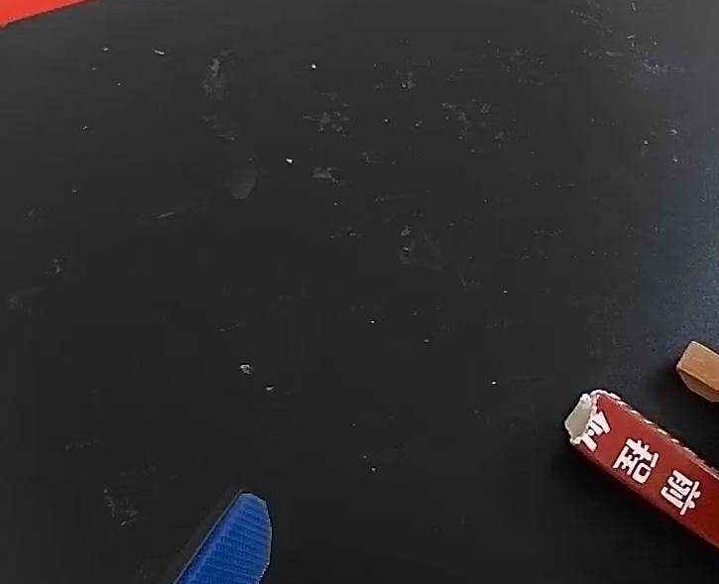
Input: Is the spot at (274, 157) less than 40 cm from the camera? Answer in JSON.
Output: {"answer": true}
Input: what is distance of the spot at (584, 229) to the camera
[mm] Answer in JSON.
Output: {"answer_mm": 184}
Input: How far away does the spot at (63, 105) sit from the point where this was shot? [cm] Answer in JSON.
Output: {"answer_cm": 22.5}
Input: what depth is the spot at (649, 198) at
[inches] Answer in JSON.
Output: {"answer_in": 7.5}
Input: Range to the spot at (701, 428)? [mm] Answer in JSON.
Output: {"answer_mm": 148}
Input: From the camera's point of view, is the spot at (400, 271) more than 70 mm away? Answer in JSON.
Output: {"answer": true}
